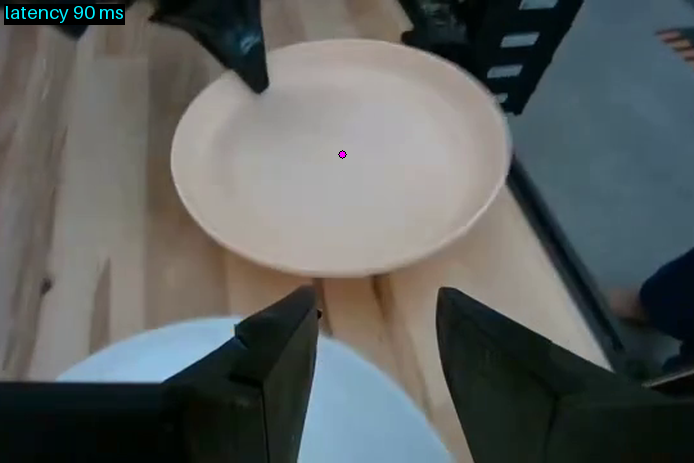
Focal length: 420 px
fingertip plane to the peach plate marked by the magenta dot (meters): 0.194
